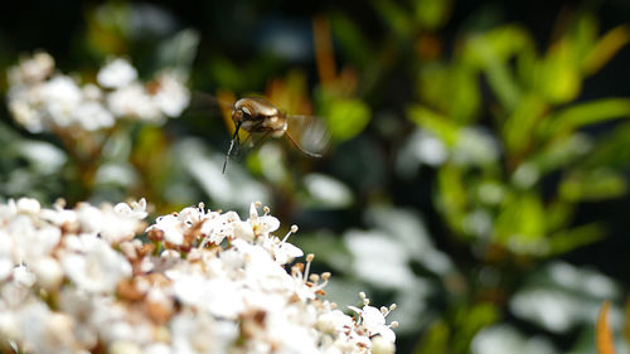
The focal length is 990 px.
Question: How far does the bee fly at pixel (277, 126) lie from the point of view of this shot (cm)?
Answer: 14.5

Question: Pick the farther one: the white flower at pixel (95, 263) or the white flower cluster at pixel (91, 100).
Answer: white flower cluster

